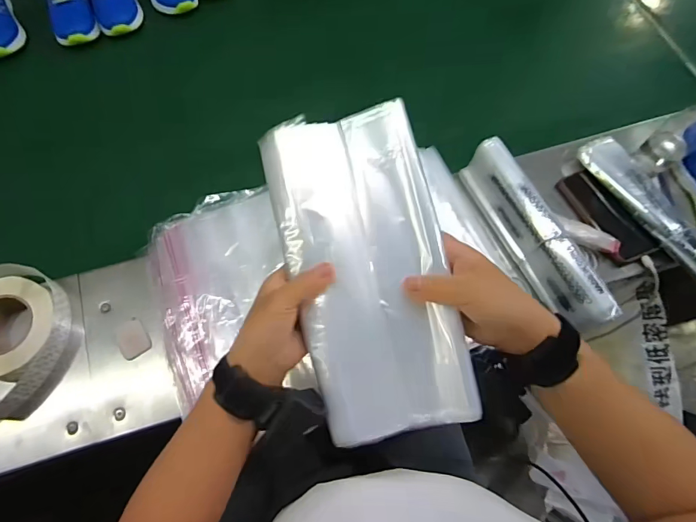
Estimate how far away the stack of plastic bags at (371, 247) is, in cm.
35.0
